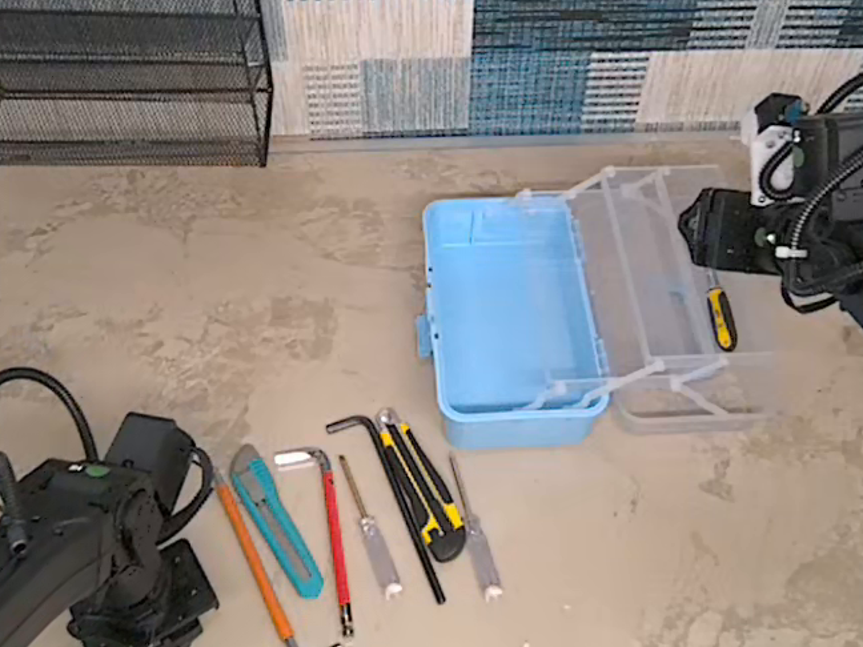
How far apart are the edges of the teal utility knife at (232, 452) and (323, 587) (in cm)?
15.3
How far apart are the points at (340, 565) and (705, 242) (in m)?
0.425
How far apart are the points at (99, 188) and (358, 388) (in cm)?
41.9
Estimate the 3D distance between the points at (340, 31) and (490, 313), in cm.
36.6
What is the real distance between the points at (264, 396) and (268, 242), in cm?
20.7
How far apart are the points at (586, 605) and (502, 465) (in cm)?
14.7
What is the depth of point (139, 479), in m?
0.659
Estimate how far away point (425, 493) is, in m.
0.933
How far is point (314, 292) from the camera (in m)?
1.100
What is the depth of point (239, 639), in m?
0.866
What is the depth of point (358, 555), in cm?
90.9
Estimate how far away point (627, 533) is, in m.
0.926
